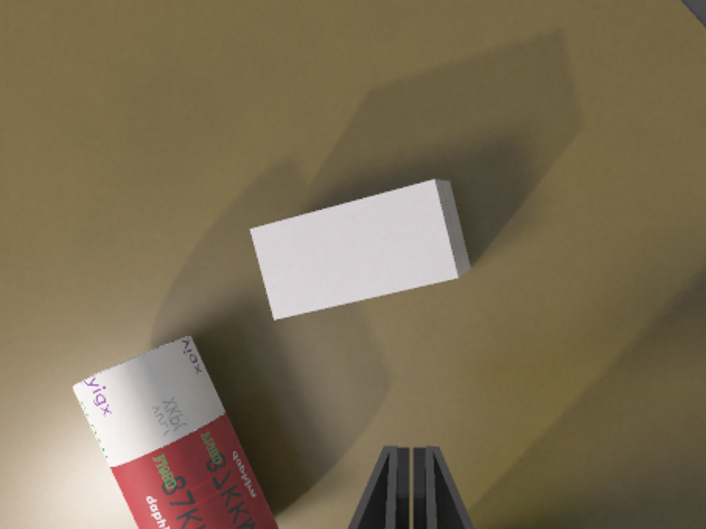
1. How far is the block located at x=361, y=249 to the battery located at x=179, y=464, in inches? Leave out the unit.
2.8
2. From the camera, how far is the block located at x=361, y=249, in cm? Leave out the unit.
16.6
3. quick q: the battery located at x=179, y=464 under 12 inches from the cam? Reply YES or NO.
YES.
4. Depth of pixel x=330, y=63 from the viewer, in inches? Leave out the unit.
7.3
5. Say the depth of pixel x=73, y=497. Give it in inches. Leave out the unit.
8.9
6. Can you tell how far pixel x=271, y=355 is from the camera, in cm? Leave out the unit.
20.0
